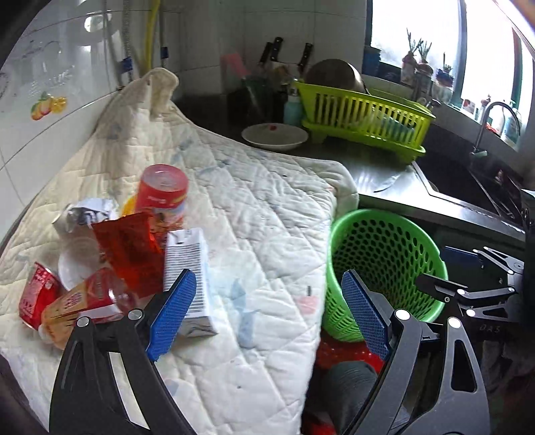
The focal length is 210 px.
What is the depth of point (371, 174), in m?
0.461
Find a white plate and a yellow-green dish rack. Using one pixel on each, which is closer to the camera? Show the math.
White plate: pixel (274, 137), depth ≈ 58.2 cm
Yellow-green dish rack: pixel (364, 117), depth ≈ 47.6 cm
Comparison: 47.6 < 58.2
Answer: yellow-green dish rack
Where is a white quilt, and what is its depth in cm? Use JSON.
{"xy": [251, 241], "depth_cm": 29.4}
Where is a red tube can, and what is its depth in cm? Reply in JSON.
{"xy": [164, 197], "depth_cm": 19.1}
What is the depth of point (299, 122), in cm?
62.1
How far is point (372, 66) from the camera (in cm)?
59.6
